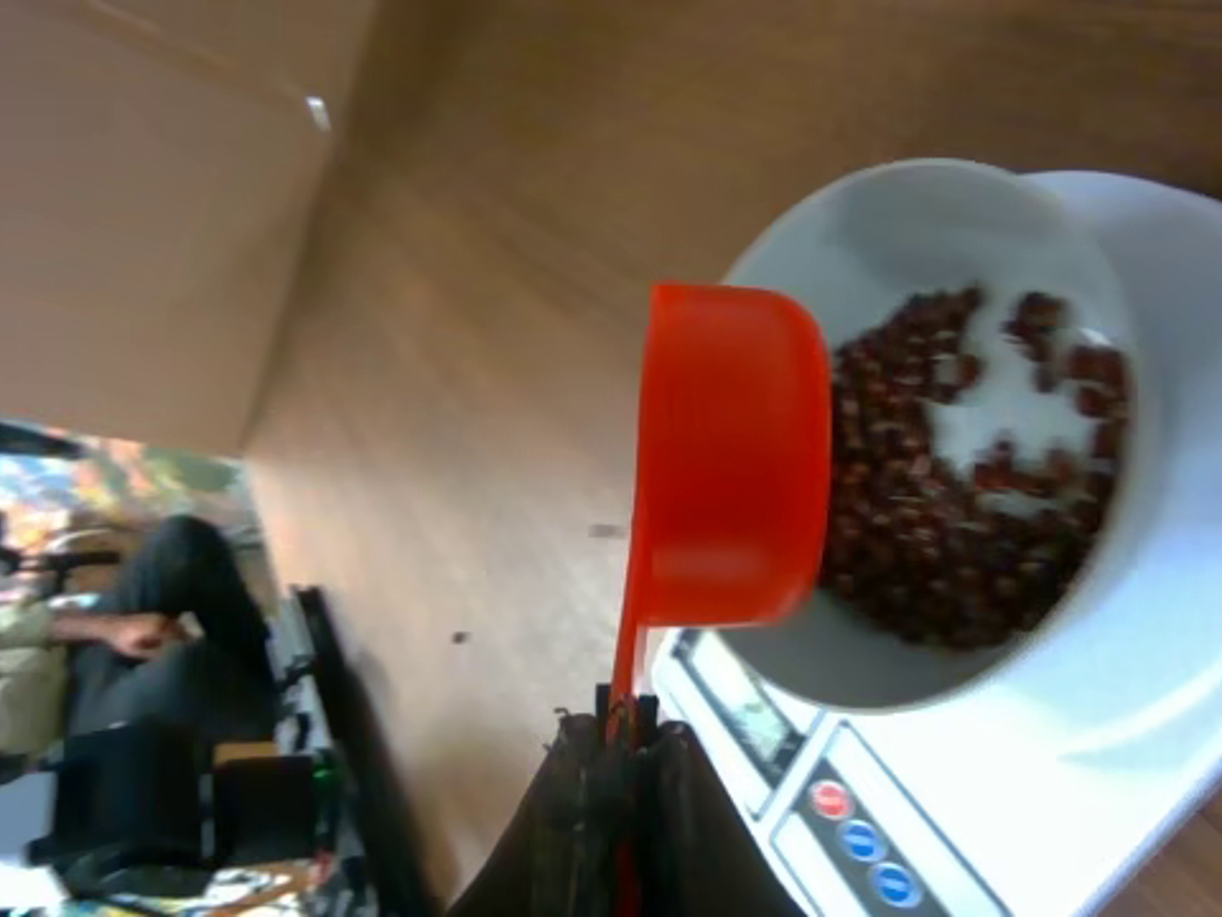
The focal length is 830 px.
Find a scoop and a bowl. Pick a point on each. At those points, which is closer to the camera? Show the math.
Scoop: at (731, 500), depth ≈ 10.7 cm
Bowl: at (922, 225), depth ≈ 19.8 cm
Depths: 10.7 < 19.8
Answer: scoop
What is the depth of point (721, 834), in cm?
6.6
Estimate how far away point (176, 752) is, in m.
0.46
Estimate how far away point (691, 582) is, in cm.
11.0
